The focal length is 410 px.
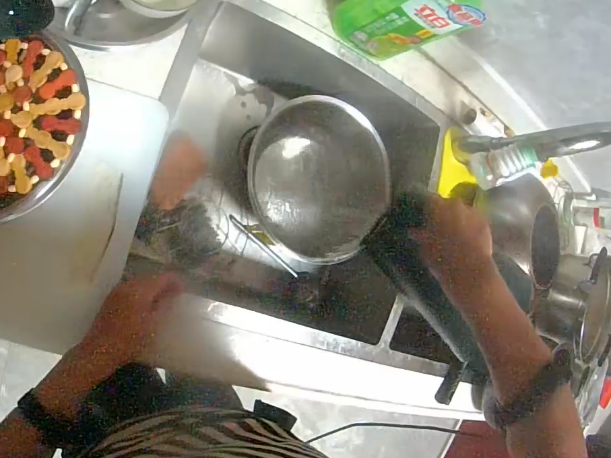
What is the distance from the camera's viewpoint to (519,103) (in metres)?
0.671

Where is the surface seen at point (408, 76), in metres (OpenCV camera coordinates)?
(0.177, -0.240, 0.619)

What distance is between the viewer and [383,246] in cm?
53.2

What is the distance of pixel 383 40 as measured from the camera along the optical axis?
523 mm

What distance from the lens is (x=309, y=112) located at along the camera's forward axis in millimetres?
694

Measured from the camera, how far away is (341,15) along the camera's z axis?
1.735 ft

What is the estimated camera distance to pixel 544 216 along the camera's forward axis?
2.198 feet

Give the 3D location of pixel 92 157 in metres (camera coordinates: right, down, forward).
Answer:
(-0.239, -0.086, 0.422)

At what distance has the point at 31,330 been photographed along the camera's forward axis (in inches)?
14.39

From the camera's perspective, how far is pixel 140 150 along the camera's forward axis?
439 mm

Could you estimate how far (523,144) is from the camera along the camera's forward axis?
0.391 metres

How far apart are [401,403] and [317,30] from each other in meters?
0.599

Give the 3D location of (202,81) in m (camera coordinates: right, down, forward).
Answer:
(-0.160, -0.246, 0.641)
